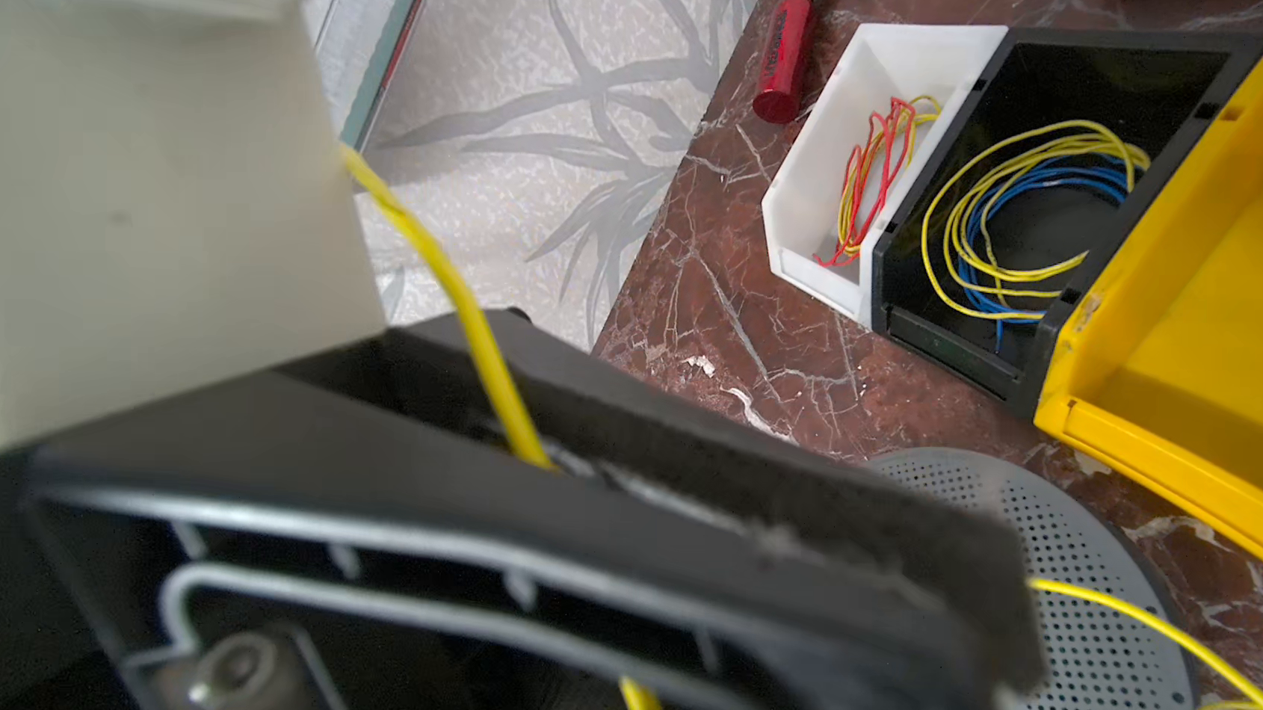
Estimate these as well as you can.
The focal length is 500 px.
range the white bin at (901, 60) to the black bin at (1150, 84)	0.159 m
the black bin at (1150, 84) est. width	0.120 m
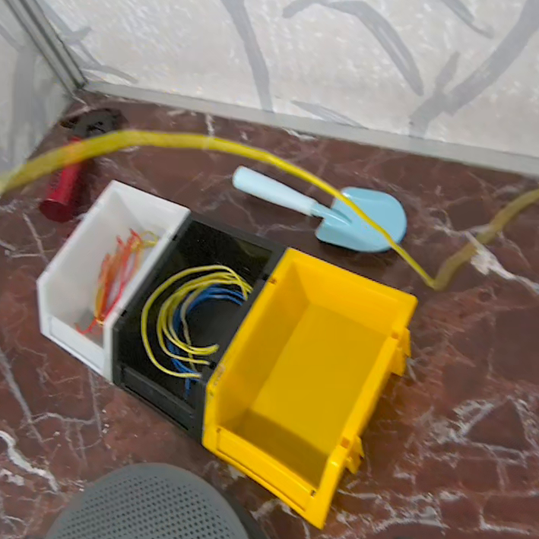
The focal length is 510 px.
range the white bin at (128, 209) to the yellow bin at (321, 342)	0.270 m
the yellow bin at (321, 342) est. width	0.125 m
